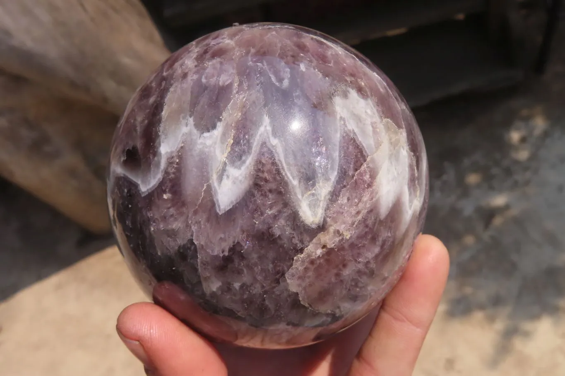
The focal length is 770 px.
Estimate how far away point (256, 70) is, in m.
0.238
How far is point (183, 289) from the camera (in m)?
0.241
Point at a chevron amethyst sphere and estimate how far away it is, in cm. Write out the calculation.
Pixel: (268, 184)
Edge pixels: (264, 24), (270, 348)
Size in the image = √((270 − 264)² + (348 − 24)²) = 324 px
Real size ≈ 10.0 cm
Depth = focal length × real size ÷ size in the image = 770 × 10.0 ÷ 324 = 23.8 cm
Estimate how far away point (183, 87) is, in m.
0.241
